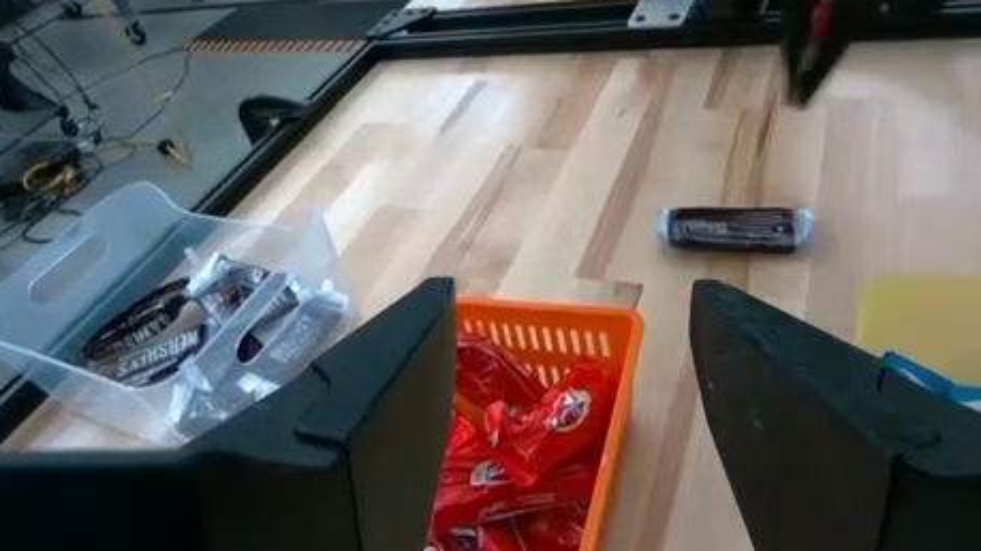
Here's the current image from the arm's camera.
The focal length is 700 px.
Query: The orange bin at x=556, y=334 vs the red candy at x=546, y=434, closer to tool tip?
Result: red candy
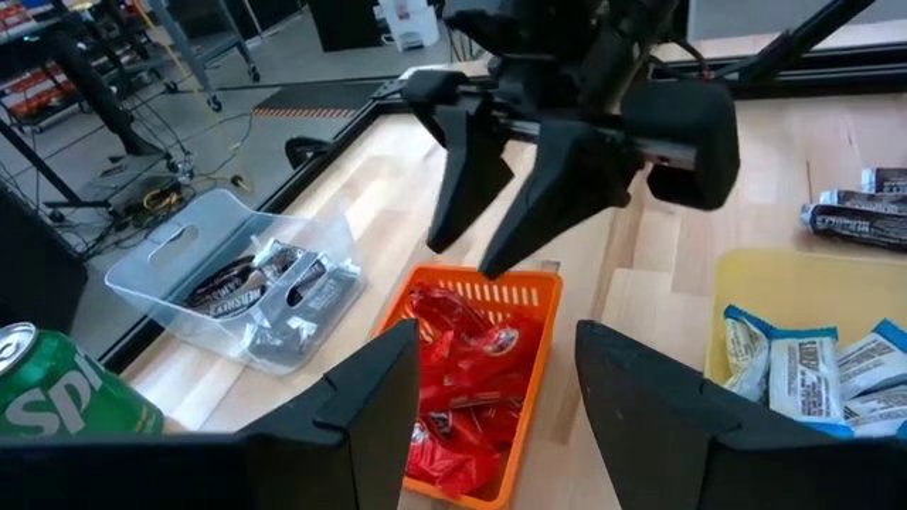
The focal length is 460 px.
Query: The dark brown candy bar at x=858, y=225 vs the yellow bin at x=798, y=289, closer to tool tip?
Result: yellow bin
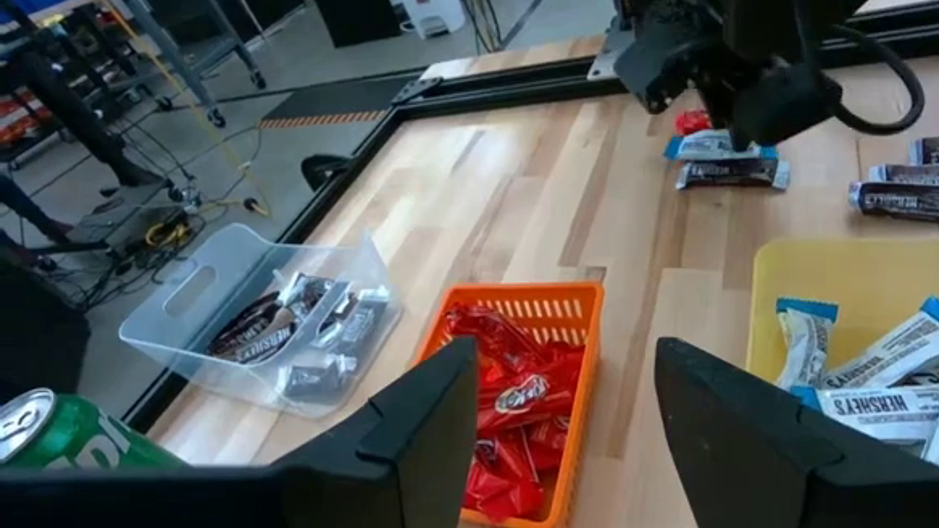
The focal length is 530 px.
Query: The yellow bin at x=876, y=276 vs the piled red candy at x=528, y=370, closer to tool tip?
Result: piled red candy
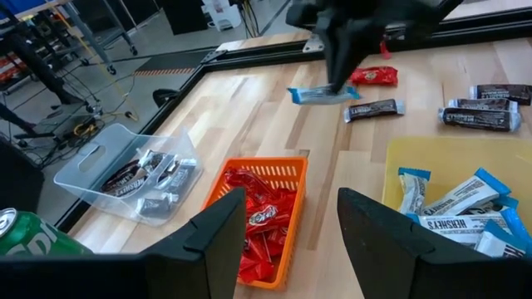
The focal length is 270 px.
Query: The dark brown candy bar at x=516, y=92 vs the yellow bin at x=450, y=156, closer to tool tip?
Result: yellow bin
